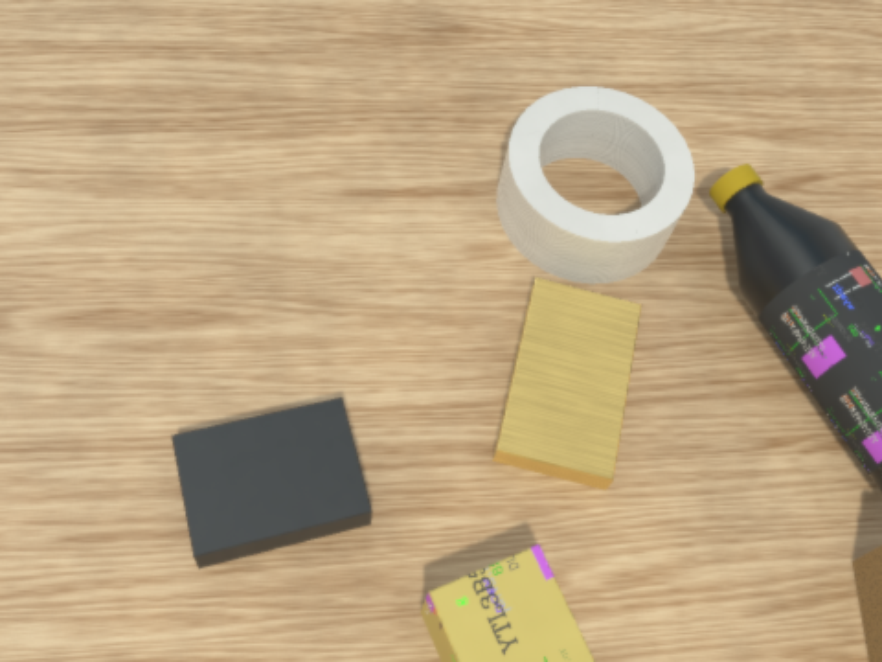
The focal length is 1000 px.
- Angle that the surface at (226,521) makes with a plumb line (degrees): 90
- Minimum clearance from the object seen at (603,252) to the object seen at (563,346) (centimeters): 1.4
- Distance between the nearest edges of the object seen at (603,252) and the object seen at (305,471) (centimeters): 15.0
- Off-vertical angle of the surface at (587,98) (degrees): 90
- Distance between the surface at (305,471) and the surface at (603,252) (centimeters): 20.9
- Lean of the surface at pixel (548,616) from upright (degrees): 90
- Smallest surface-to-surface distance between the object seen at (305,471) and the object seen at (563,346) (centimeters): 7.2
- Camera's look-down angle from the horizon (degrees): 62
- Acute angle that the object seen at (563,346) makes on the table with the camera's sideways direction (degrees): 77
